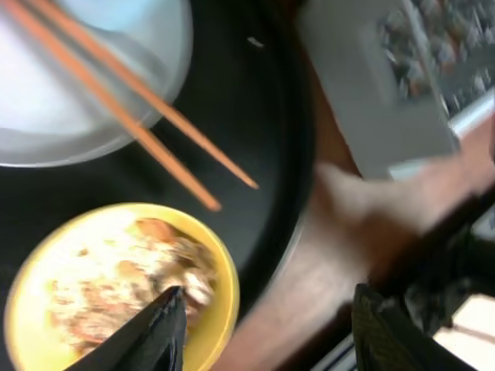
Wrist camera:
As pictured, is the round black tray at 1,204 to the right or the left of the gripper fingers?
left
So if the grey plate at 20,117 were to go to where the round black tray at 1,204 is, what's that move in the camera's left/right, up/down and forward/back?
0.011 m to the left, 0.053 m down, 0.001 m back
